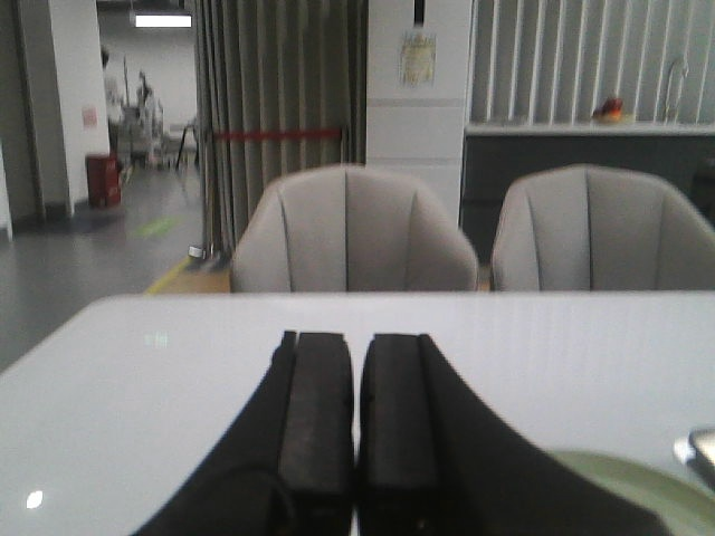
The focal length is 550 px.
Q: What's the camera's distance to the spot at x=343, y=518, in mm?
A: about 73 mm
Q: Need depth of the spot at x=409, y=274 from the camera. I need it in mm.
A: about 1140 mm
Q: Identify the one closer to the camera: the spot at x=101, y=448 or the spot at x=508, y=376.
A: the spot at x=101, y=448
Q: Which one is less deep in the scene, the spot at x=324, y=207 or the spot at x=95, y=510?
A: the spot at x=95, y=510
